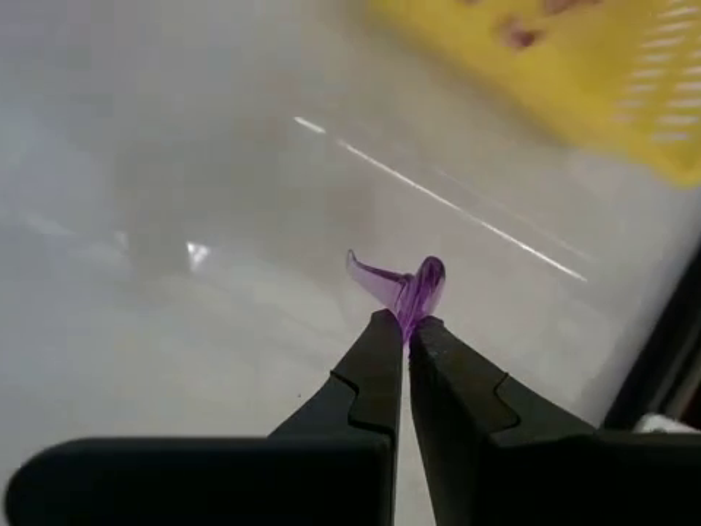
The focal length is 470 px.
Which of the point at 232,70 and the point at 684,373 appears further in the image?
the point at 684,373

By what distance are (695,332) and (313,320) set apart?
19.9cm

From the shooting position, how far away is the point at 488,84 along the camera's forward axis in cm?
19.4

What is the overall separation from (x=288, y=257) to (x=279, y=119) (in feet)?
0.178

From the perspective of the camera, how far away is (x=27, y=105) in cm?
16.5

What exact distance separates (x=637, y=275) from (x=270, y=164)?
19.0cm

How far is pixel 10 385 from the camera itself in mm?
183

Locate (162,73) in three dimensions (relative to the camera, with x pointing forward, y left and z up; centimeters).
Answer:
(17.2, 6.7, 6.8)

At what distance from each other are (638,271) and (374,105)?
159mm

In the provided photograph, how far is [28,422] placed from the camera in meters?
0.187

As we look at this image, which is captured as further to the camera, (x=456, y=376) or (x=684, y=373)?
(x=684, y=373)

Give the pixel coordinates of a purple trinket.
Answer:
(406,282)

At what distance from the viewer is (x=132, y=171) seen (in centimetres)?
17.7

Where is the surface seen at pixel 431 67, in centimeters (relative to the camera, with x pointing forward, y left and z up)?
(19.3, -3.3, 7.9)

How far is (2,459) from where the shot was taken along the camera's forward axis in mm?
188

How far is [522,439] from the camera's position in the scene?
0.187 feet

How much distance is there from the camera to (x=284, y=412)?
0.210 metres

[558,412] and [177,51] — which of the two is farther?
[177,51]
